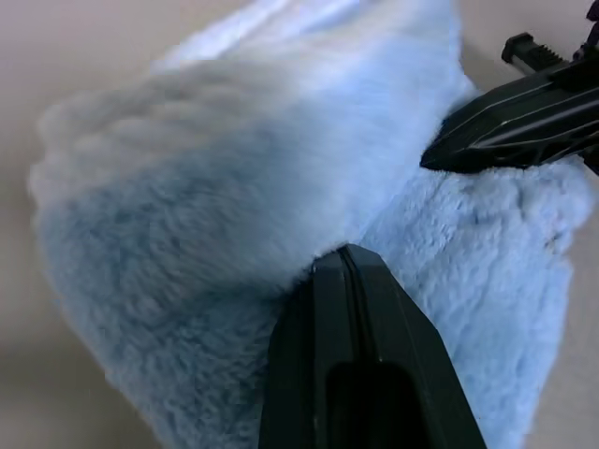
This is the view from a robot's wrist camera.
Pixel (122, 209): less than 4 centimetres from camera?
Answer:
No
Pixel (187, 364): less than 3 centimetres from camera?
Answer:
No
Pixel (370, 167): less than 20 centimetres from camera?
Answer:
Yes
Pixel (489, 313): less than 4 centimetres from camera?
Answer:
No
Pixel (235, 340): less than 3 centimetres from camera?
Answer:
No
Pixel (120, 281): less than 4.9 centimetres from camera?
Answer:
No
